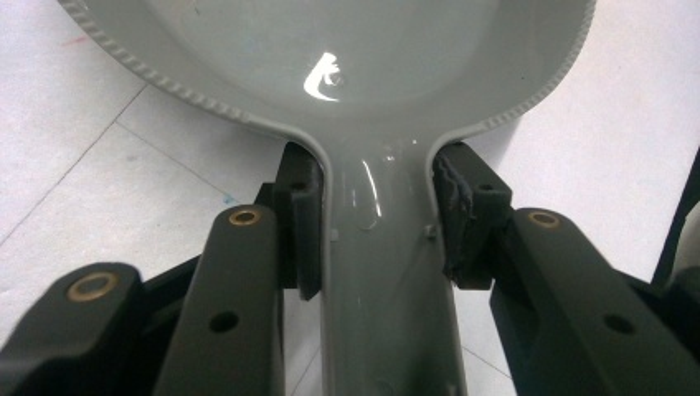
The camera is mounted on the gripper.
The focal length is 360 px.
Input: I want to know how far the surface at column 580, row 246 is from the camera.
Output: 2.7 inches
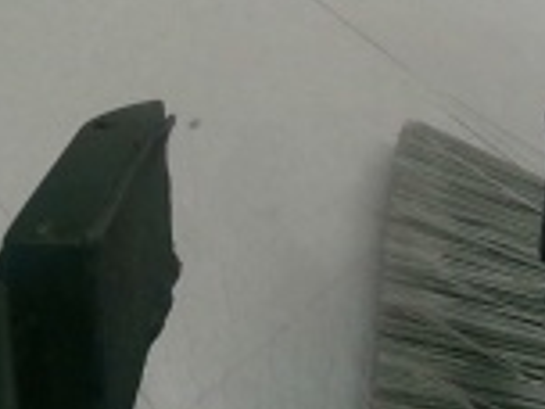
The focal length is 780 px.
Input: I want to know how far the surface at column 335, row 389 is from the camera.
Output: 5.9 inches
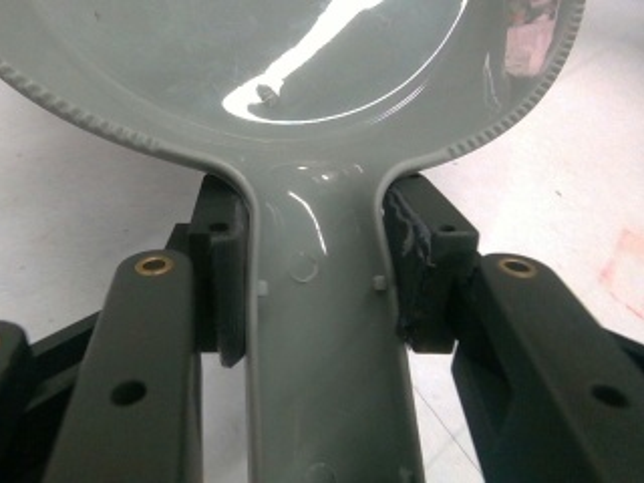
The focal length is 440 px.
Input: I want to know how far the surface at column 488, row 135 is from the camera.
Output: 4.3 inches
